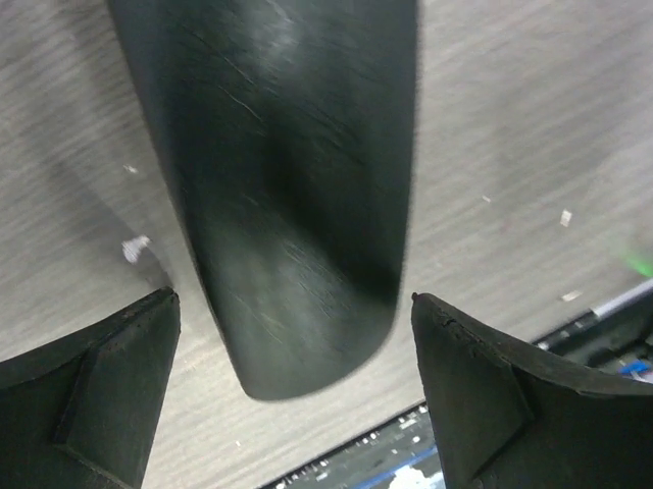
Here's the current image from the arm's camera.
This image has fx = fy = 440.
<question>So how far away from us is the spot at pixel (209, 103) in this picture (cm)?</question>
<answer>Roughly 8.5 cm from the viewpoint.</answer>
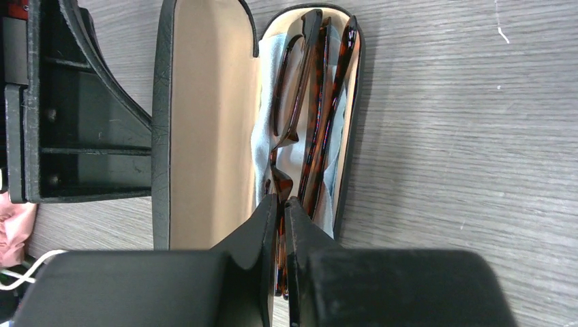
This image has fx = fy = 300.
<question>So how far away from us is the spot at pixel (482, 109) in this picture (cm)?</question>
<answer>Roughly 13.3 cm from the viewpoint.</answer>
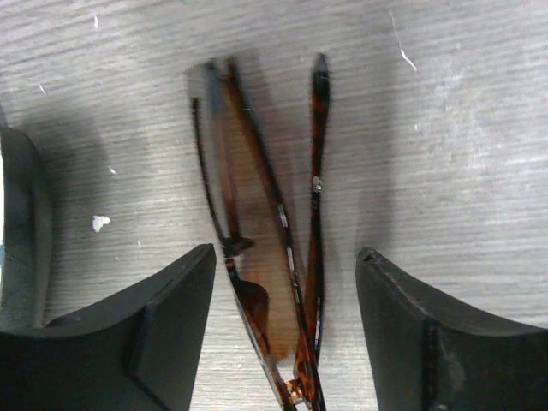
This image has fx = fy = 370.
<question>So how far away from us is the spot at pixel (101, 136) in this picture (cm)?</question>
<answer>Roughly 15.2 cm from the viewpoint.</answer>
